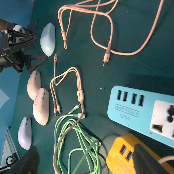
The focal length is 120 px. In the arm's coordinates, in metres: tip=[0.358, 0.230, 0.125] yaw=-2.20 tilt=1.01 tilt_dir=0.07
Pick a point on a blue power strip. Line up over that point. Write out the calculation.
Blue power strip: at (170, 119)
Where the gripper would land: (140, 138)
Offset right in the picture ≈ 0.045 m
Offset up in the picture ≈ 0.027 m
Picture right, in the arm's axes = (cos(yaw), sin(yaw)) = (cos(-2.20), sin(-2.20)) = (-0.589, -0.808)
Picture up, in the arm's axes = (-sin(yaw), cos(yaw)) = (0.808, -0.589)
Move = offset right × picture right + offset up × picture up = 0.045 × (-0.589, -0.808) + 0.027 × (0.808, -0.589) = (-0.005, -0.052) m
Goal = tip + move = (0.358, 0.230) + (-0.005, -0.052) = (0.353, 0.178) m
Length of the move = √((-0.005)² + (-0.052)²) = 0.052 m
Lined up already (within 0.02 m)? 0.052 ≥ 0.02, so no
